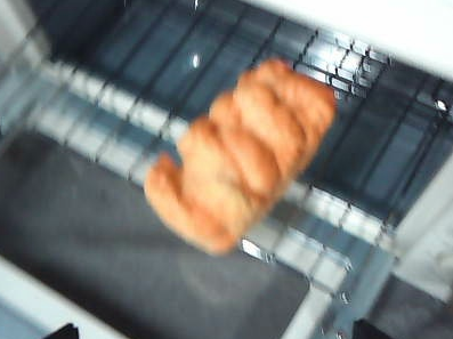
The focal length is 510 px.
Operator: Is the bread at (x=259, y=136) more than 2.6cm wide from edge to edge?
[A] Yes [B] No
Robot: [A]
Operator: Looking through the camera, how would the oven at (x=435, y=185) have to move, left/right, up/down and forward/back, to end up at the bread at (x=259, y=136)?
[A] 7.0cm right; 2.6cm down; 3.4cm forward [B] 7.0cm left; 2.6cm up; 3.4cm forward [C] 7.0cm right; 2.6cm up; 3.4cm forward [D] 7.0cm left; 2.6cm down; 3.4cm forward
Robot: [B]
